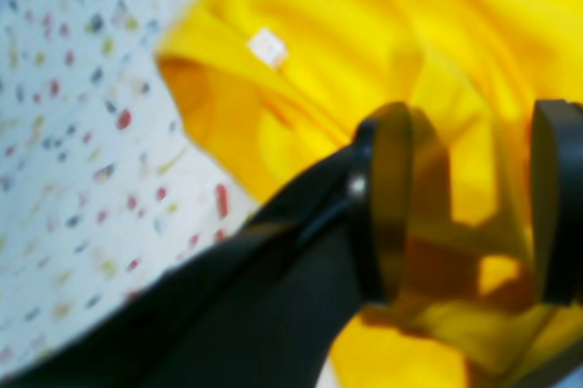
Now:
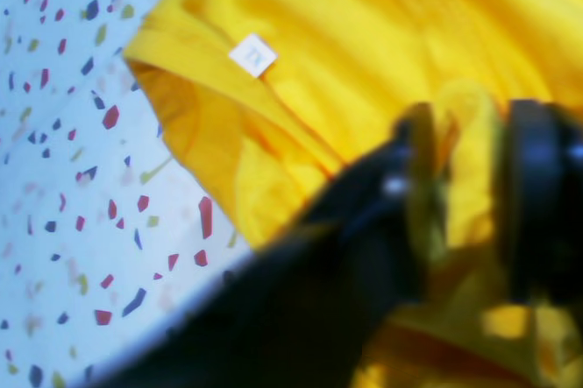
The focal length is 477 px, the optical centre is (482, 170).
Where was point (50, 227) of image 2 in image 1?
[71, 223]
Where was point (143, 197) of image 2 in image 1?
[161, 188]
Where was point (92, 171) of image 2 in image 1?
[109, 168]
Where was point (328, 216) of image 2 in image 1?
on the gripper
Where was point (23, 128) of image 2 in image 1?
[36, 135]
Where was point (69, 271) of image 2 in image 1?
[94, 260]
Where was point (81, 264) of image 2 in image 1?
[105, 252]
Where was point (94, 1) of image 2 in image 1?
[97, 15]
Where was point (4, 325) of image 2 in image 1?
[30, 316]
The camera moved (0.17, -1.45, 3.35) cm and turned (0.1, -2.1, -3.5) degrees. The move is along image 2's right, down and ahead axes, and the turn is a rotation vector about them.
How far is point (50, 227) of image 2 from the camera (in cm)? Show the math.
Match in image 1: (71, 223)
Lens distortion: too large to triangulate
Depth by eye: about 28.0 cm
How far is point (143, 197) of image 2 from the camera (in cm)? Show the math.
Match in image 1: (161, 188)
Lens distortion: small
Without the rotation = (161, 188) rotated by (-0.1, 2.1, 3.5) degrees = (185, 170)
Disparity in x = 185 - 143 = 42 px
Pixels from centre = 185 - 482 = -297 px
Depth = (focal length * move right - pixels from centre * move ahead) / disparity = (477 * 0.17 - (-297) * 3.35) / 42 = (81.09 - (-994.95)) / 42 = 1076.04 / 42 = 25.6 cm
